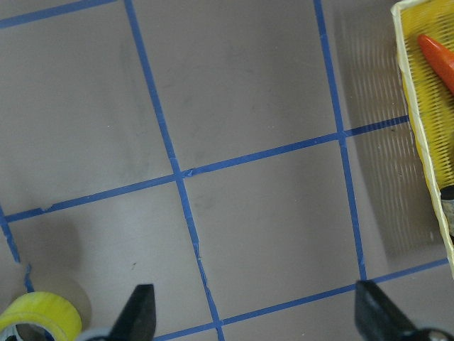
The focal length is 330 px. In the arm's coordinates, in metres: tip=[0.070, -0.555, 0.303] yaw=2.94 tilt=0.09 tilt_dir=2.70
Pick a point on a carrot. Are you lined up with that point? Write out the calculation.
Carrot: pixel (440, 58)
Where the gripper would land: (218, 183)
Error right in the picture ≈ 0.297 m
Error up in the picture ≈ 0.161 m
Picture right, in the arm's axes = (cos(yaw), sin(yaw)) = (cos(2.94), sin(2.94)) = (-0.980, 0.200)
Picture up, in the arm's axes = (-sin(yaw), cos(yaw)) = (-0.200, -0.980)
Move = error right · picture right + error up · picture up = 0.297 · (-0.980, 0.200) + 0.161 · (-0.200, -0.980) = (-0.323, -0.098) m
Goal = tip + move = (0.070, -0.555) + (-0.323, -0.098) = (-0.253, -0.653) m
Length of the move = √((-0.323)² + (-0.098)²) = 0.338 m
Lined up (within 0.02 m)? 0.338 ≥ 0.02, so no
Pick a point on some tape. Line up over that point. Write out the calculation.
Tape: pixel (46, 310)
Where the gripper would land: (218, 183)
Error right in the picture ≈ -0.237 m
Error up in the picture ≈ -0.159 m
Picture right, in the arm's axes = (cos(yaw), sin(yaw)) = (cos(2.94), sin(2.94)) = (-0.980, 0.200)
Picture up, in the arm's axes = (-sin(yaw), cos(yaw)) = (-0.200, -0.980)
Move = error right · picture right + error up · picture up = -0.237 · (-0.980, 0.200) + (-0.159) · (-0.200, -0.980) = (0.264, 0.108) m
Goal = tip + move = (0.070, -0.555) + (0.264, 0.108) = (0.334, -0.447) m
Length of the move = √(0.264² + 0.108²) = 0.285 m
Lined up to begin with (within 0.02 m)? 0.285 ≥ 0.02, so no
